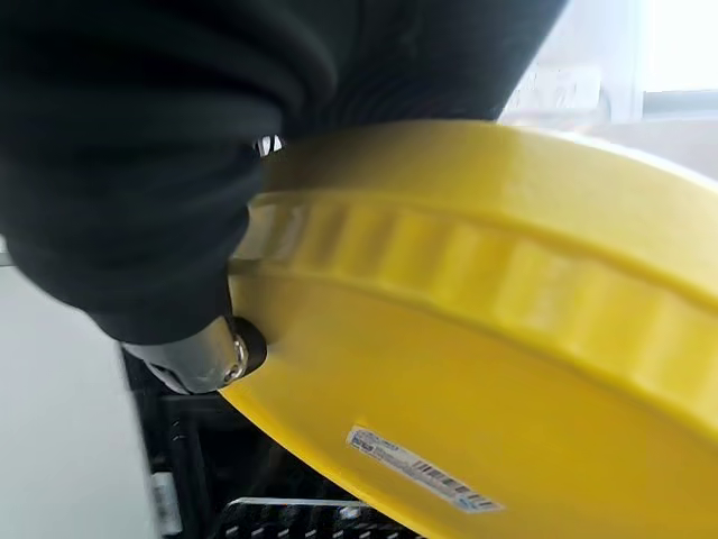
dist the surface at column 200, row 389 to the surface at column 633, row 244: 10 centimeters.
camera proximity the surface at column 200, row 389 vs the surface at column 431, row 49: The surface at column 431, row 49.
deeper of the surface at column 633, row 244 and the surface at column 517, row 396: The surface at column 517, row 396.
camera-to-surface at column 268, row 193 distance: 8 centimeters.
measured depth of the surface at column 270, row 329: 10 centimeters.
viewer distance to the surface at column 505, row 45: 6 centimeters.
line length the surface at column 270, row 329 to the surface at column 431, row 49: 8 centimeters.
